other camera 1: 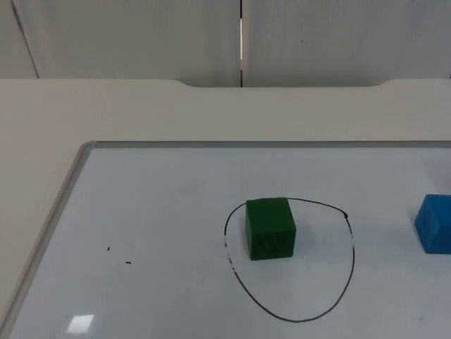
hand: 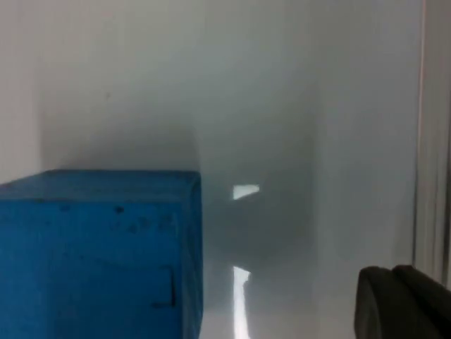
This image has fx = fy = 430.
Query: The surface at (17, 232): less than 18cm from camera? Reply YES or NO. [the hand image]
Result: YES.
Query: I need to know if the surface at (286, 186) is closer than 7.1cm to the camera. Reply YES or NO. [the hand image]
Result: NO.
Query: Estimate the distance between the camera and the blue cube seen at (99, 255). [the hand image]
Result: About 9.6cm.
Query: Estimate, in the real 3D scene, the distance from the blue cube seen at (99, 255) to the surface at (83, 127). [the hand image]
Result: About 6.0cm.
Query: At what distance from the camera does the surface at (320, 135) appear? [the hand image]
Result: About 13.6cm.
